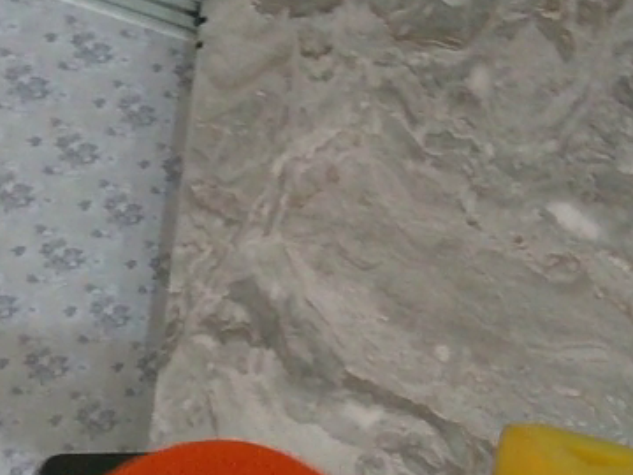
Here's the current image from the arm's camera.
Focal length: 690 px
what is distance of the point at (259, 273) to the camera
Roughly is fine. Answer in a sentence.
From the viewpoint of this photo, the point at (259, 273) is 60 centimetres away.

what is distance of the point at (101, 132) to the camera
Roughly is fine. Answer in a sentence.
From the viewpoint of this photo, the point at (101, 132) is 74 centimetres away.

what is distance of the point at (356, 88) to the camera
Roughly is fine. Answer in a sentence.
From the viewpoint of this photo, the point at (356, 88) is 53 centimetres away.

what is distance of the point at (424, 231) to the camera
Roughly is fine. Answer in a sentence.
From the viewpoint of this photo, the point at (424, 231) is 46 centimetres away.

